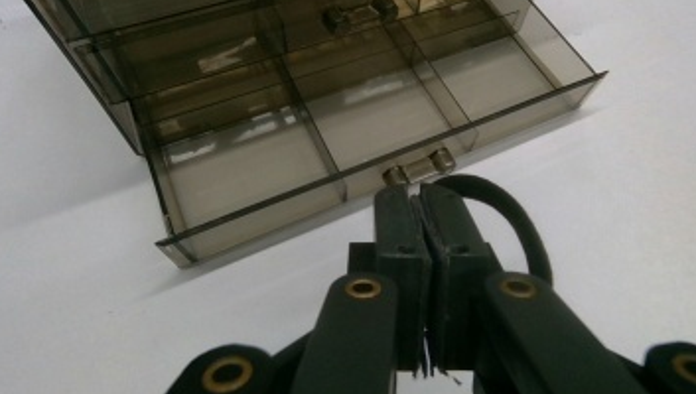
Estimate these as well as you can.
Operator: Camera-wise, point (683,8) or the small handle @ (420,166), which is closer?
Robot: the small handle @ (420,166)
Operator: How far does the camera sit from point (693,339)?
Robot: 180 mm
Operator: Need the farther of point (462,4) and point (277,30) from the camera.
Robot: point (462,4)
Operator: Which is nearest the camera out of point (257,138) and point (326,22)?
Robot: point (326,22)
Operator: Tell me how far into the scene point (403,18) sits, measured from the camera.
Robot: 214 mm
Operator: How distant is the small handle @ (420,166) from point (462,4)?
Robot: 106 mm
